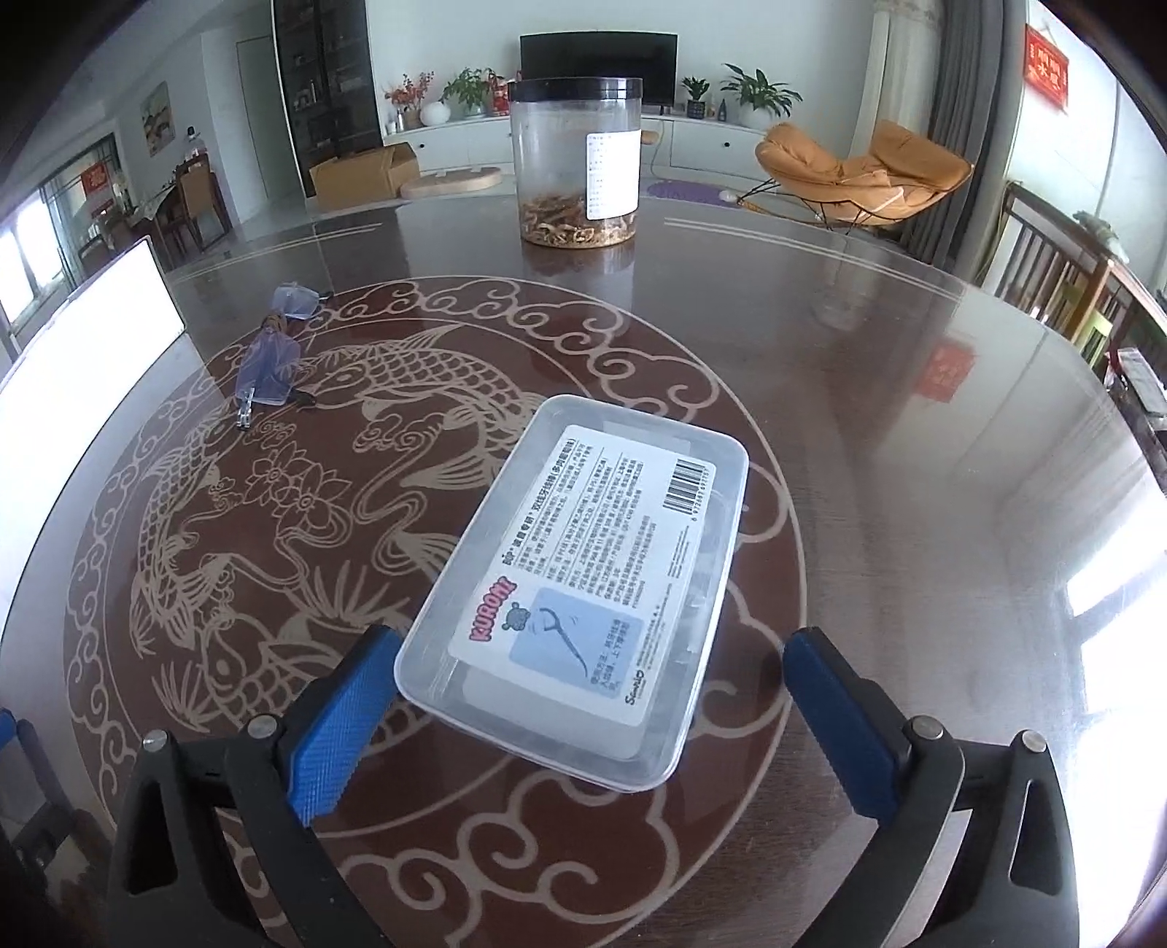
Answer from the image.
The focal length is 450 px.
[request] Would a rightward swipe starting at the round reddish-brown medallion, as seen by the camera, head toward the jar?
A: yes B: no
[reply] A
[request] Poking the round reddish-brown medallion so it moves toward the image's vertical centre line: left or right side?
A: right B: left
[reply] B
